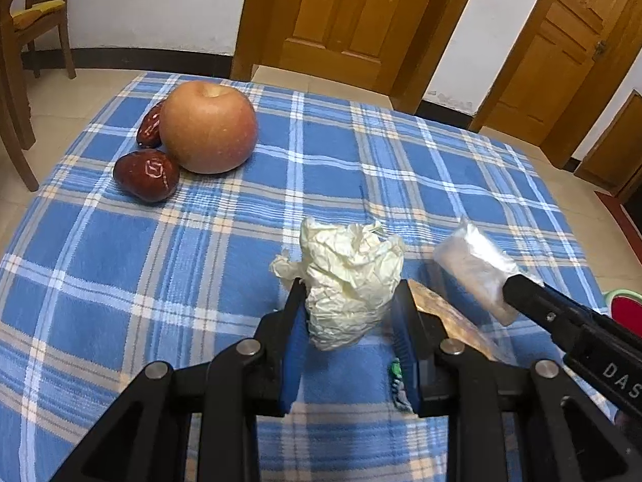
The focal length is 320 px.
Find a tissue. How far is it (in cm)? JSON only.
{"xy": [348, 266], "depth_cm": 9.7}
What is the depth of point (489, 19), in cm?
123.2
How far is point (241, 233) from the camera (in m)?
0.193
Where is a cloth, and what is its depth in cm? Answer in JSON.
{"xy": [106, 283], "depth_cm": 13.7}
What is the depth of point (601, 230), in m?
1.617
